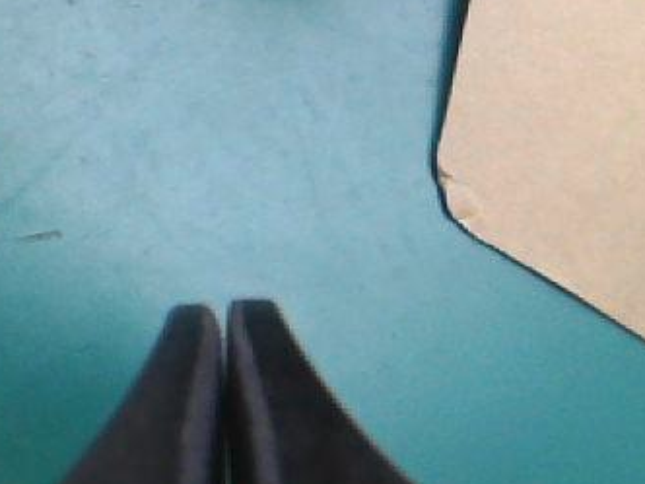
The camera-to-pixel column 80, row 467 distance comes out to eight centimetres.
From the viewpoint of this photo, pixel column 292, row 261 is twenty centimetres away.
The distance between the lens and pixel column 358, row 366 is twenty-one centimetres.
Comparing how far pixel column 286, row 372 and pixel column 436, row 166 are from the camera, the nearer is pixel column 286, row 372.
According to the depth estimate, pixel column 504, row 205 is twenty-two centimetres from the camera.
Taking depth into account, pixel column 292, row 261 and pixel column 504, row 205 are five centimetres apart.
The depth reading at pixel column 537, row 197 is twenty-two centimetres.
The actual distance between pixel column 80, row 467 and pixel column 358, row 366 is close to thirteen centimetres.
